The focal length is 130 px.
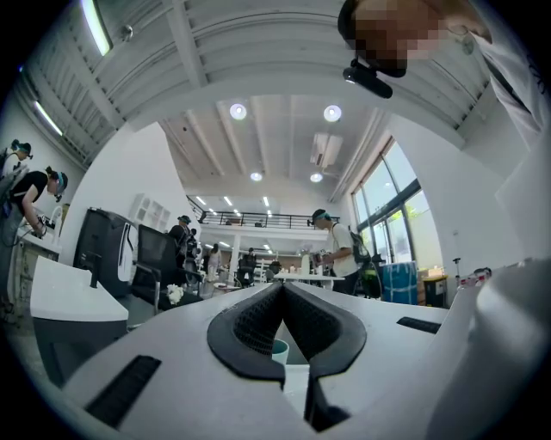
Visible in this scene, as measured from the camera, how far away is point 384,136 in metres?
2.746

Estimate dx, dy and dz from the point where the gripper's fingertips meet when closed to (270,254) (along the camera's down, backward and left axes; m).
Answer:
(1.796, -6.477, 0.403)

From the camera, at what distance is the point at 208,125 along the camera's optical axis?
13.604 ft

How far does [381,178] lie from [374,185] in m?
0.425

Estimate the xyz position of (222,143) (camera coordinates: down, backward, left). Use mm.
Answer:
(-3358, -4959, 2447)

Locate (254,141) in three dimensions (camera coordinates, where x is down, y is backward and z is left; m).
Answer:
(-3.317, -4.971, 1.016)

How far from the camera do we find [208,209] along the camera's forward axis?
704.7cm

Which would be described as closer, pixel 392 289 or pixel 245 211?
pixel 392 289

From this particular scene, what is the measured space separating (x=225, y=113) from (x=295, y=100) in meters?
2.520

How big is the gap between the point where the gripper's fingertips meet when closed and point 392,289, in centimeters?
264.6

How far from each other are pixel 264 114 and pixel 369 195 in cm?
482.7

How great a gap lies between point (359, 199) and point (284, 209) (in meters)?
3.383

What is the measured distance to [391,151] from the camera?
288.8cm

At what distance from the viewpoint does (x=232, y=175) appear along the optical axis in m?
6.549

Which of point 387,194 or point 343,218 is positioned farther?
point 343,218

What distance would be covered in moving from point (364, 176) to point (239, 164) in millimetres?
5534

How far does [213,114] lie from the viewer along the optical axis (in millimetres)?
3797

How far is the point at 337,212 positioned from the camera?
20.021 feet

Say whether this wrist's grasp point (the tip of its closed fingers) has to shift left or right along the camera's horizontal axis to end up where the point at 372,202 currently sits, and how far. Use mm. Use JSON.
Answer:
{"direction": "right", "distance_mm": 3354}

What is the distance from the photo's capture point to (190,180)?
6.459 meters

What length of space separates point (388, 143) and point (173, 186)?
20.971 feet

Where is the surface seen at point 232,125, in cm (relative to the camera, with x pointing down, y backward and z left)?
(-372.6, -429.5, 179.0)

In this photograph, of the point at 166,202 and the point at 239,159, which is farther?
the point at 239,159

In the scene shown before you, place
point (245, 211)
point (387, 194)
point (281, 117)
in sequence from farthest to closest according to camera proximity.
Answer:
point (245, 211) → point (281, 117) → point (387, 194)

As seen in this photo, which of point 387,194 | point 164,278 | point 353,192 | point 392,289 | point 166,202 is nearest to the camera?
point 164,278

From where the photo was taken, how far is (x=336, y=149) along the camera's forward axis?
4163 mm

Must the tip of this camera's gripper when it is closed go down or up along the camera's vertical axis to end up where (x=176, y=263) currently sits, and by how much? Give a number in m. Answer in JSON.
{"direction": "down", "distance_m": 0.410}
